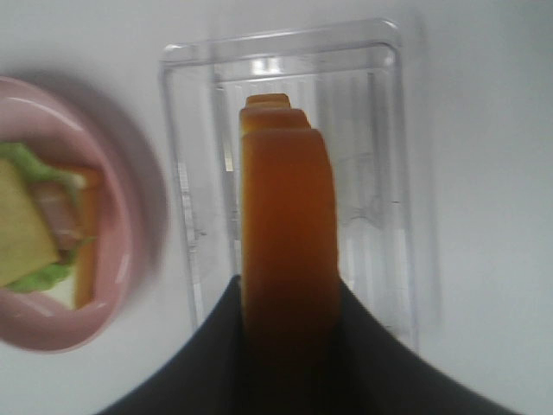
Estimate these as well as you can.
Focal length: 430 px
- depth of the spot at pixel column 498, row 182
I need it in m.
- Somewhere near 0.251 m.
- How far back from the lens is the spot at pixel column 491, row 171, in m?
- Around 0.252 m.
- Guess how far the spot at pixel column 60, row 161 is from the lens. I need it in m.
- I'd say 0.320 m.
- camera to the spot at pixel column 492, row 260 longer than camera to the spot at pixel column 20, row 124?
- no
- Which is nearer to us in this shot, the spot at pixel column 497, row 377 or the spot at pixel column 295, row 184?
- The spot at pixel column 295, row 184 sits closer.
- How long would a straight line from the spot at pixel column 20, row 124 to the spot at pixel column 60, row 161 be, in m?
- Close to 0.041 m.
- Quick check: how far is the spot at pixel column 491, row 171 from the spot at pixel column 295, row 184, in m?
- Straight line: 0.207 m.
